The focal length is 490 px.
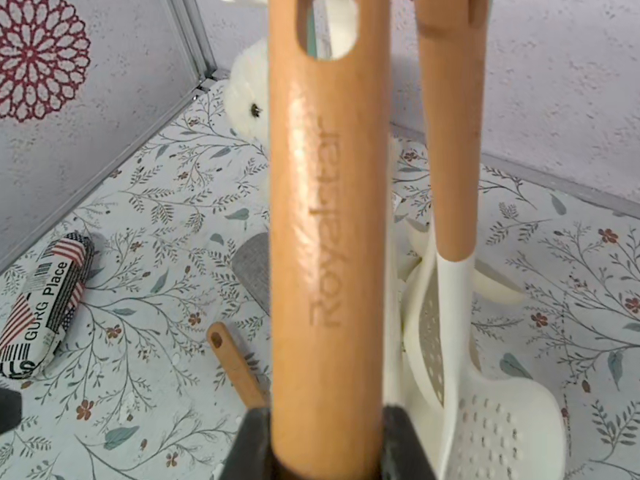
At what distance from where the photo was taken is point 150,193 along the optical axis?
0.676 m

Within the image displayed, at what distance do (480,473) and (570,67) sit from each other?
0.391 meters

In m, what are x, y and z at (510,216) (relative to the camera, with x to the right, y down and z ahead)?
(0.218, -0.029, 0.563)

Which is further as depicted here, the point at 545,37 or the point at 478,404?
the point at 545,37

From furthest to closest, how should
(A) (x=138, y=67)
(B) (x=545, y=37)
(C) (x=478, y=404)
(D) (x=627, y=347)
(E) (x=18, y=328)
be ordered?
1. (A) (x=138, y=67)
2. (E) (x=18, y=328)
3. (B) (x=545, y=37)
4. (D) (x=627, y=347)
5. (C) (x=478, y=404)

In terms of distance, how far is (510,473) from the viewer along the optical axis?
33.5cm

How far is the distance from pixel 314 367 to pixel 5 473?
0.541 meters

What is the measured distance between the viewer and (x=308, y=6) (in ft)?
0.225

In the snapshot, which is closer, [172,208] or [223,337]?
[223,337]

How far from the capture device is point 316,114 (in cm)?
7.0

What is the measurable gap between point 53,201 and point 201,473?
47.2cm

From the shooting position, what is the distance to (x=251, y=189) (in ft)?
2.138

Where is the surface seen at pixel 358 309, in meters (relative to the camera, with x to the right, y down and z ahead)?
(0.006, 0.009, 0.077)

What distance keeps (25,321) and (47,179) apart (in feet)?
0.848

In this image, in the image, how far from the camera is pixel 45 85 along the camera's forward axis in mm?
659

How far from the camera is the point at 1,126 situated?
637 millimetres

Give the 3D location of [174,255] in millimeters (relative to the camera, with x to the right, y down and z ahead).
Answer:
(-177, 12, 611)

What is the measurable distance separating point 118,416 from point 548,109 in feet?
1.812

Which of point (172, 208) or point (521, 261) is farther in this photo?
point (172, 208)

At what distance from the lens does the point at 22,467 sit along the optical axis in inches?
19.61

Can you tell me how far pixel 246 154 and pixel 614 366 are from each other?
1.605ft

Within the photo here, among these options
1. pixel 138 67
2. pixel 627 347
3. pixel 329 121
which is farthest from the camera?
pixel 138 67

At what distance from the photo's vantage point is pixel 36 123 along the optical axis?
0.673m
